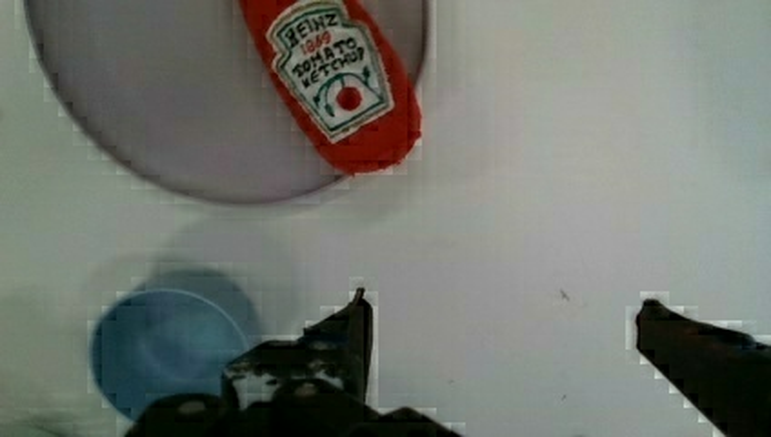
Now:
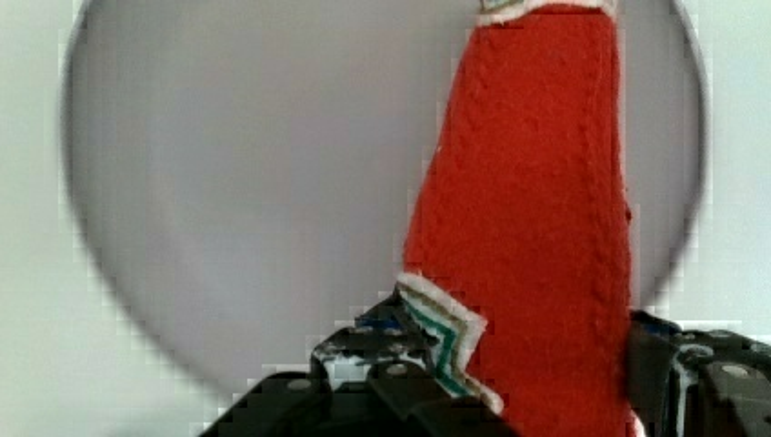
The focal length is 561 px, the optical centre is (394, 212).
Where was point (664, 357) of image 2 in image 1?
on the gripper
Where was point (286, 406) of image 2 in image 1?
on the gripper
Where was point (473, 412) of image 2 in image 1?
on the gripper
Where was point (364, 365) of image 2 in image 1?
on the gripper
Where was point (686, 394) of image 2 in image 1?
on the gripper
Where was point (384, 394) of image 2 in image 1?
on the gripper
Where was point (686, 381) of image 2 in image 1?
on the gripper
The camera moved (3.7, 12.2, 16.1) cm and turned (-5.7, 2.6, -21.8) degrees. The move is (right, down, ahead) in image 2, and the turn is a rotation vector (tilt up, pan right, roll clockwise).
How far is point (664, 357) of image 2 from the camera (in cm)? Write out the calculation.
Match in image 1: it moves with the camera, so can't triangulate
Estimated depth ≈ 12.5 cm
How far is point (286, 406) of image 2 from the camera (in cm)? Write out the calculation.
Match in image 1: it moves with the camera, so can't triangulate
Estimated depth ≈ 9.7 cm
